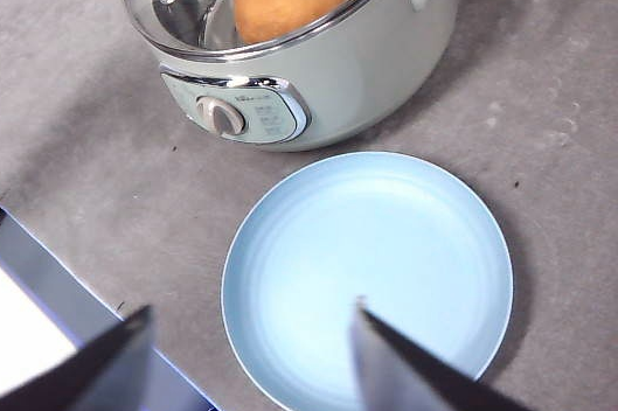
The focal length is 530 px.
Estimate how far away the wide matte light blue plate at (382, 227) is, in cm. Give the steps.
Physical span ≈ 20.0 cm
Edges: (233, 345), (496, 224)
Span in pixels = √((496 - 233)² + (345 - 224)²) = 289 px
Distance from the camera = focal length · physical span / span in pixels = 530 · 20.0 / 289 = 36.7 cm
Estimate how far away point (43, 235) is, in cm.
53.5
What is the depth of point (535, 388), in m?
0.32
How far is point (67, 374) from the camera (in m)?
0.09
